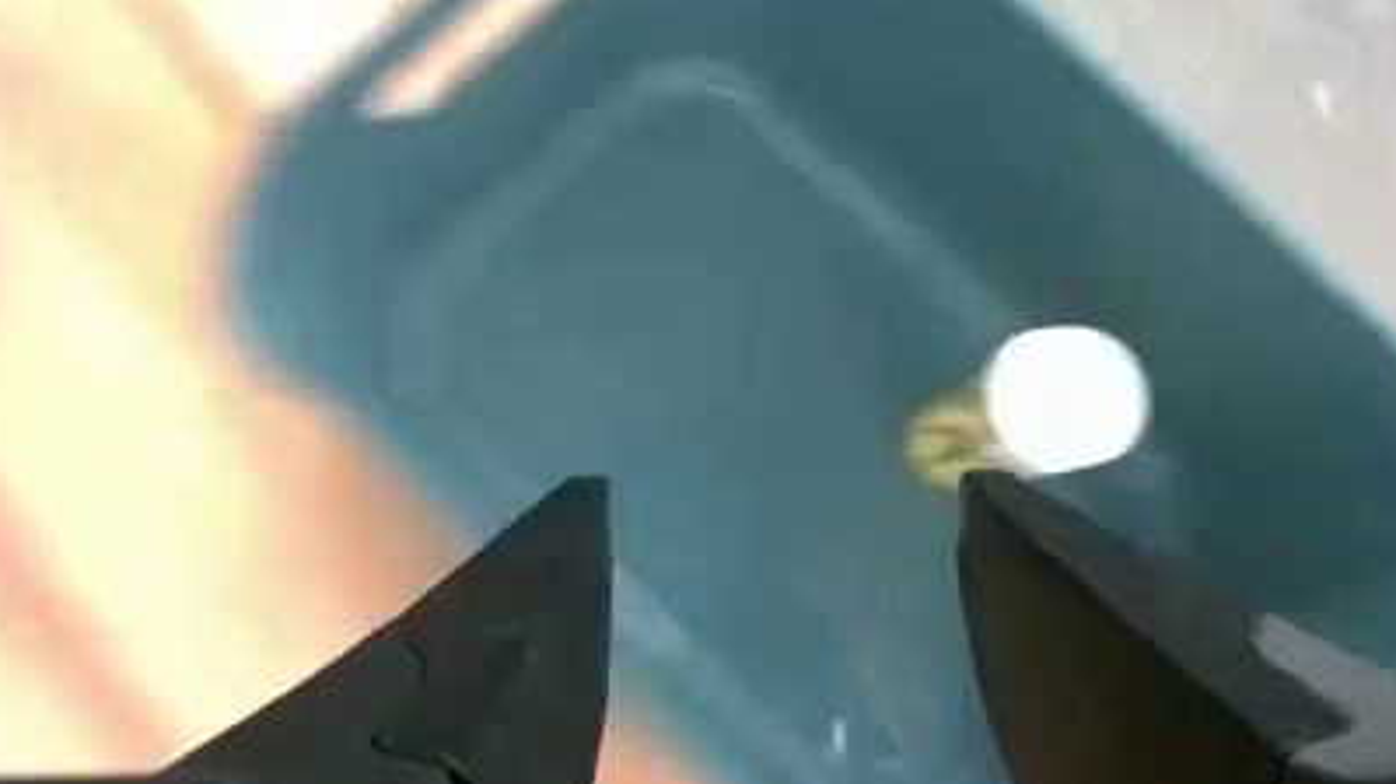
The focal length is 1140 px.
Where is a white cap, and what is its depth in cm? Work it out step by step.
Pixel: (1068, 386)
Opposite edges: (984, 400), (1145, 400)
Apparent size = 1145 − 984 = 161 px
Actual size ≈ 2.9 cm
Distance from the camera = focal length × actual size / apparent size = 1140 × 2.9 / 161 = 20.5 cm
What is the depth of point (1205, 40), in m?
1.18
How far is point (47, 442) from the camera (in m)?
0.25
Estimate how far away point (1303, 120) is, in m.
1.17
